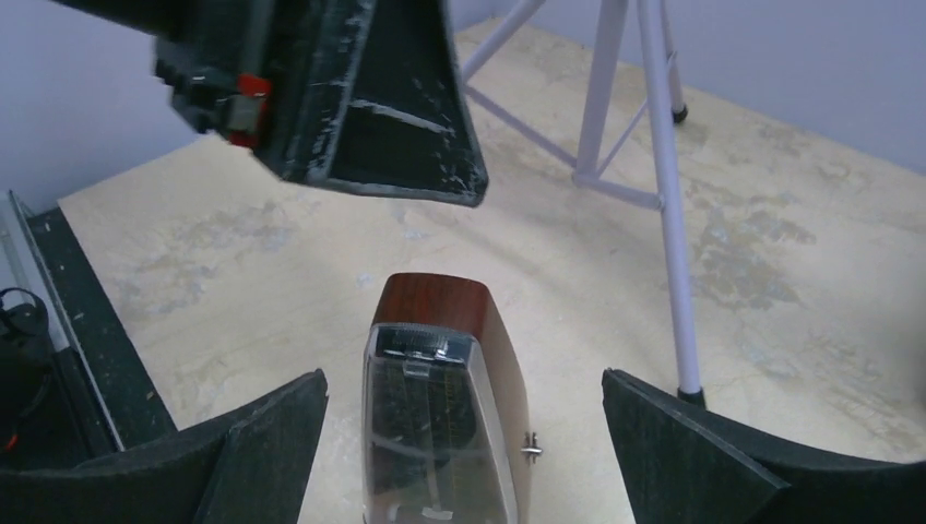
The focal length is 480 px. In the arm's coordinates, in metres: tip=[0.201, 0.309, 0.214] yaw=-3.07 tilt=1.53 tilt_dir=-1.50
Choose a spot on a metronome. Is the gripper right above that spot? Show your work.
Metronome: at (451, 450)
Spot straight below the gripper: (471, 463)
Gap right in the image ≈ -0.008 m
Gap up in the image ≈ 0.004 m
Image right, in the arm's axes = (cos(yaw), sin(yaw)) = (cos(-3.07), sin(-3.07)) = (-0.997, -0.072)
Image up, in the arm's axes = (-sin(yaw), cos(yaw)) = (0.072, -0.997)
Move = gap right · image right + gap up · image up = -0.008 · (-0.997, -0.072) + 0.004 · (0.072, -0.997) = (0.008, -0.003) m
Goal = tip + move = (0.201, 0.309) + (0.008, -0.003) = (0.209, 0.306) m
Length of the move = √(0.008² + (-0.003)²) = 0.009 m
Lined up (within 0.02 m)? 0.009 < 0.02, so yes
